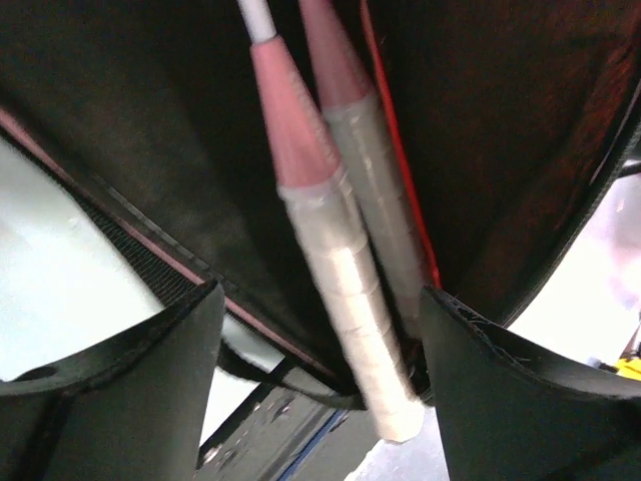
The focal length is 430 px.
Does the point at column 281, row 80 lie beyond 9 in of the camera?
No

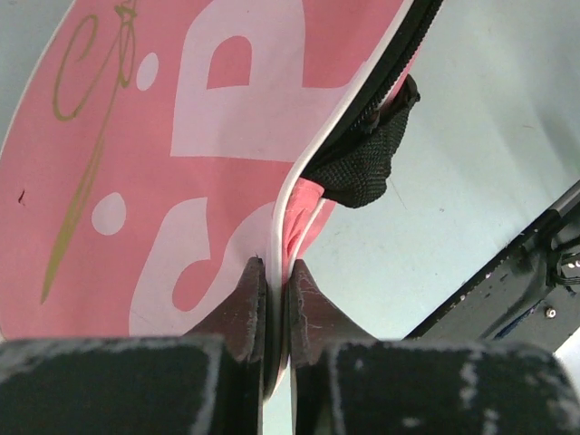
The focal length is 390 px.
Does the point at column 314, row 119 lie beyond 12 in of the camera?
No

